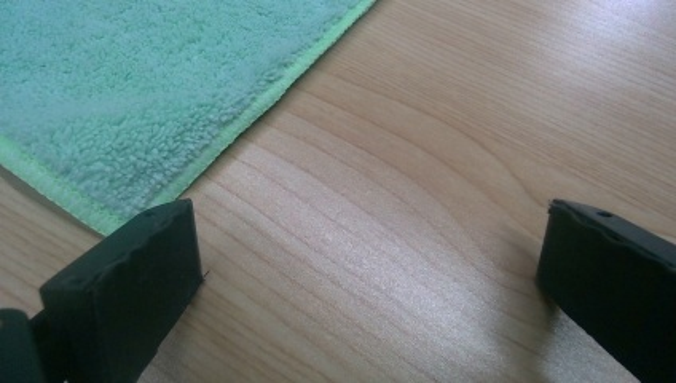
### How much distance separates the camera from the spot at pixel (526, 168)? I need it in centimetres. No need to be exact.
About 11cm.

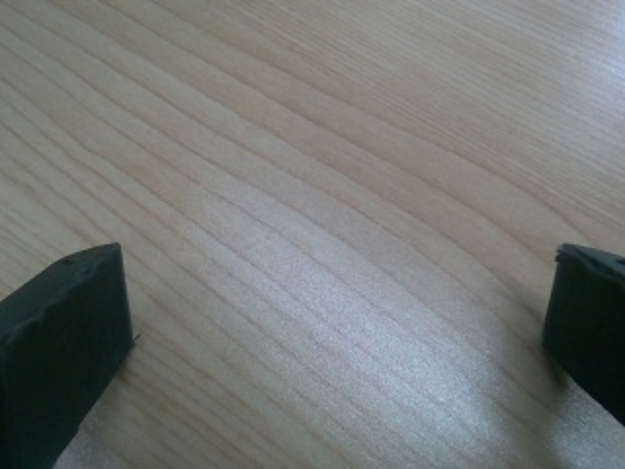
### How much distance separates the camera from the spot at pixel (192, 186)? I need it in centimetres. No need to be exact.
About 11cm.

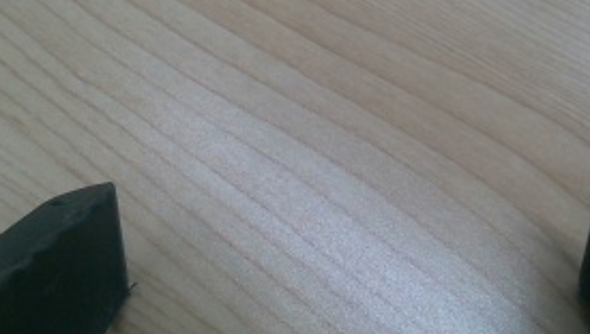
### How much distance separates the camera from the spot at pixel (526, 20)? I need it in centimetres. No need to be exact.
About 13cm.

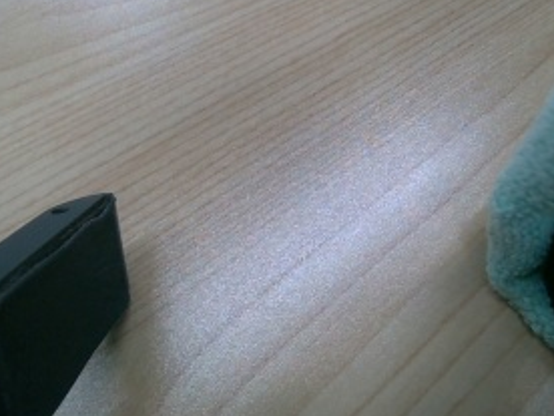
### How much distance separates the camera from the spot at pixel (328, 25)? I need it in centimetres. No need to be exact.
About 13cm.

